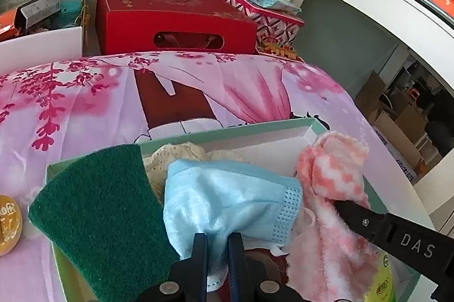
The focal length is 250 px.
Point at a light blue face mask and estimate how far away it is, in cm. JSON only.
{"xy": [218, 199], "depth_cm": 12.2}
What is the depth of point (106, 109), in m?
0.239
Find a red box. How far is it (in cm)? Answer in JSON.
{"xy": [134, 19], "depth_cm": 34.8}
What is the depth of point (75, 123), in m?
0.216
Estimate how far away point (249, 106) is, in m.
0.308
